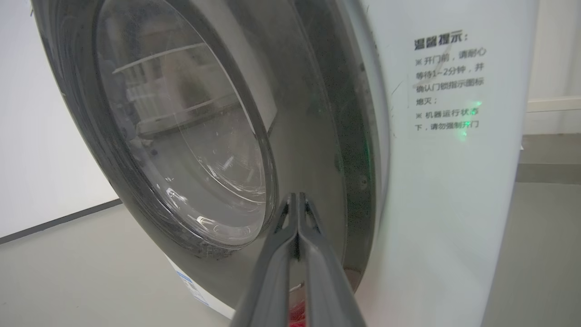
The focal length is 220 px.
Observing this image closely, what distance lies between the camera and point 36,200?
3.414 feet
